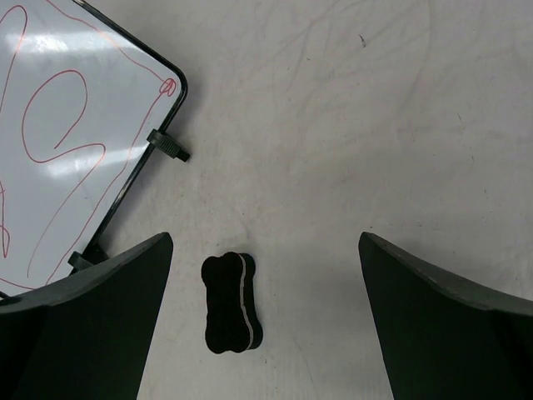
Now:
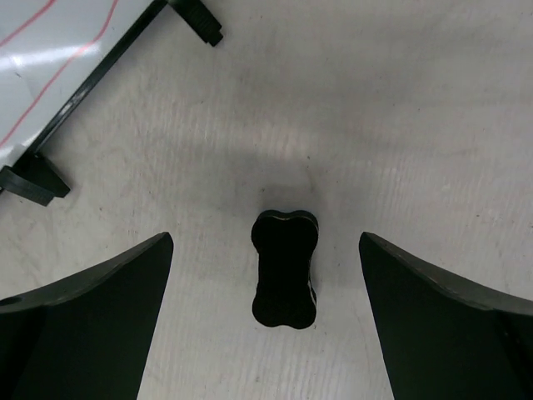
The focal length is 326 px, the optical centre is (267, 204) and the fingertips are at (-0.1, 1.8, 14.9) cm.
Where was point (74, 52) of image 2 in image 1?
[112, 179]
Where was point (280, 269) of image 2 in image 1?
[220, 297]
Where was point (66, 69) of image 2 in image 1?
[108, 190]
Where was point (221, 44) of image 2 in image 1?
[190, 160]
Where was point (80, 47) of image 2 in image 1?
[115, 176]
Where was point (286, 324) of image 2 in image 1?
[229, 349]
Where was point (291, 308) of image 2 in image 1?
[230, 332]
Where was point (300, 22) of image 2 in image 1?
[230, 134]
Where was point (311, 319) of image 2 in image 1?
[247, 340]
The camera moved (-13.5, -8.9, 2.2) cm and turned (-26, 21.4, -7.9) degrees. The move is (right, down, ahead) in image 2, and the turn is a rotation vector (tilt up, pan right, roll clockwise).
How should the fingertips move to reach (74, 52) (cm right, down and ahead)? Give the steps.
In image 1: (112, 179)
Lens distortion: small
With the camera's turn undone = (112, 179) rotated by (26, -21.4, 7.9) degrees = (-124, -81)
Shift in x = -124 - 74 = -198 px
Pixels from centre = -124 - 267 = -391 px
Depth = (focal length * move right - pixels from centre * move ahead) / shift = (326 * (-13.5) - (-391) * 2.2) / (-198) = (-4401 - (-860.2)) / (-198) = -3540.8 / (-198) = 17.9 cm
Right of the camera ≈ -10.7 cm
Down from the camera ≈ -8.5 cm
Offset = (right, down, depth) - fingertips = (-10.7, -8.5, 17.9) - (-0.1, 1.8, 14.9) = (-10.6, -10.3, 3.0) cm
Between the fingers? no
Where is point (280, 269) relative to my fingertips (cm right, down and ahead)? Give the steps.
In image 1: (220, 297)
Lens distortion: small
With the camera's turn undone = (220, 297) rotated by (26, -21.4, 7.9) degrees = (79, 129)
Shift in x = 79 - 280 = -201 px
Pixels from centre = 79 - 267 = -188 px
Depth = (focal length * move right - pixels from centre * move ahead) / shift = (326 * (-13.5) - (-188) * 2.2) / (-201) = (-4401 - (-413.6)) / (-201) = -3987.4 / (-201) = 19.8 cm
Right of the camera = (x - centre x) * depth / focal length = (280 - 267) * 19.8 / 326 = 0.8 cm
Down from the camera = (y - centre y) * depth / focal length = (269 - 204) * 19.8 / 326 = 3.9 cm
Offset = (right, down, depth) - fingertips = (0.8, 3.9, 19.8) - (-0.1, 1.8, 14.9) = (0.9, 2.1, 4.9) cm
Between the fingers? no
